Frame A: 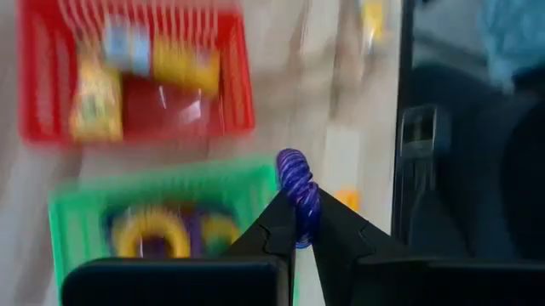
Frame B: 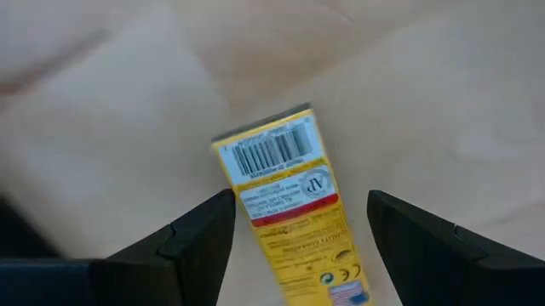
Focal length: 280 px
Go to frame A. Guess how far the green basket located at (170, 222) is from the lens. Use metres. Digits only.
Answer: 0.194
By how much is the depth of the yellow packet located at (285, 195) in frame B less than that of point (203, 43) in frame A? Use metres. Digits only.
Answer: 0.161
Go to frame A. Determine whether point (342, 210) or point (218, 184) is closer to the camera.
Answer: point (342, 210)
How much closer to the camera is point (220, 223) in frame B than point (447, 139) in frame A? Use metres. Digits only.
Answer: 0.204
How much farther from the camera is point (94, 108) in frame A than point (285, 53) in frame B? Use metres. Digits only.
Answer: 0.103
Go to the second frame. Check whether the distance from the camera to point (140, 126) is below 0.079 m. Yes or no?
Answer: no
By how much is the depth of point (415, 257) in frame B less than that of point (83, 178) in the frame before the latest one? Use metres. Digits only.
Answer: 0.149
